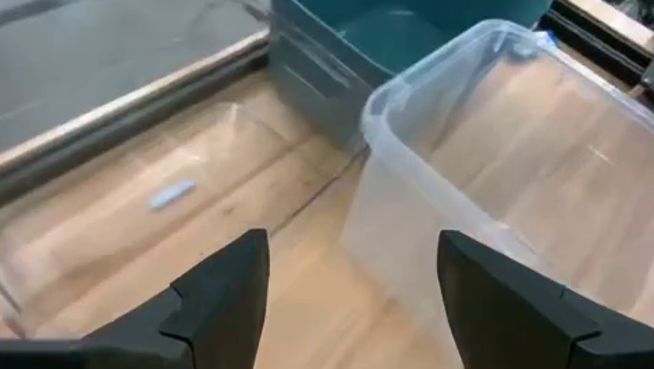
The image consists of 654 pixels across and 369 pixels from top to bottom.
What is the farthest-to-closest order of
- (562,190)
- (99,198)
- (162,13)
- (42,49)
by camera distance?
(162,13) → (42,49) → (562,190) → (99,198)

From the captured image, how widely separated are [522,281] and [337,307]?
272 mm

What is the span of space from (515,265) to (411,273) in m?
0.250

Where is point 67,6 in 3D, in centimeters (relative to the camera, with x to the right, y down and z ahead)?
(-98.0, -67.2, 165.0)

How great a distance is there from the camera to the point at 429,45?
0.537 metres

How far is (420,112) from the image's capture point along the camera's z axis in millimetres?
333

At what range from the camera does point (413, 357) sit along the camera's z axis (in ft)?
1.087

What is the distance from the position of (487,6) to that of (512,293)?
1.637 feet

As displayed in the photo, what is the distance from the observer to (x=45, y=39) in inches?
60.20

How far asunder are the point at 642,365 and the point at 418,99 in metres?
0.263

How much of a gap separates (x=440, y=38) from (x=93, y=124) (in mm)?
398

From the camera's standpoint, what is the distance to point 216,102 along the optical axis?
42.0cm

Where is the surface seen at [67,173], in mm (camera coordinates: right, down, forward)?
(-202, -9, 344)

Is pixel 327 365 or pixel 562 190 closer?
pixel 327 365

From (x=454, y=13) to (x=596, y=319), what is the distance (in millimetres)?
522

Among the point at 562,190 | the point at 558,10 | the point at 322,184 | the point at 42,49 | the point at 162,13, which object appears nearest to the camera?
the point at 322,184

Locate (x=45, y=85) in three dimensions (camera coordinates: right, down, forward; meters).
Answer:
(-0.911, -0.319, 1.417)

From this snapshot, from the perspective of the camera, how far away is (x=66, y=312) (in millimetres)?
292

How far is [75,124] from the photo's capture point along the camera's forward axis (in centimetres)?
35.6

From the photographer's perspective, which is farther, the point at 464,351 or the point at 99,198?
the point at 99,198

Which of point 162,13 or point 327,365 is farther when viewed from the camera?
point 162,13

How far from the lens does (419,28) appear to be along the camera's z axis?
548 mm

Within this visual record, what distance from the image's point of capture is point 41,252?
0.308 meters
